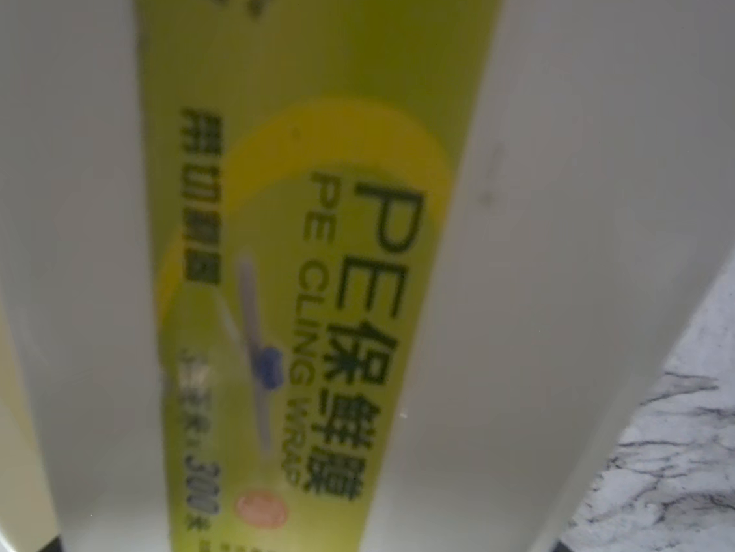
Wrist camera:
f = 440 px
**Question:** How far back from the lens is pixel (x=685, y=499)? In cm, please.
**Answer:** I'd say 17.4 centimeters.

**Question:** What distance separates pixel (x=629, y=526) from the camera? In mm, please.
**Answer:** Its depth is about 181 millimeters.

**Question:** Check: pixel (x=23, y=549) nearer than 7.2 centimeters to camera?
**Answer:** no

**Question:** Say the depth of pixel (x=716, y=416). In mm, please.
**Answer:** I'd estimate 161 millimeters.

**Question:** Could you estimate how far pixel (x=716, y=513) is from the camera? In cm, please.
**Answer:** It's about 17.5 centimeters away.

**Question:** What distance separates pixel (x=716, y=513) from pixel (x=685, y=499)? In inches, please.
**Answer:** Close to 0.5 inches.

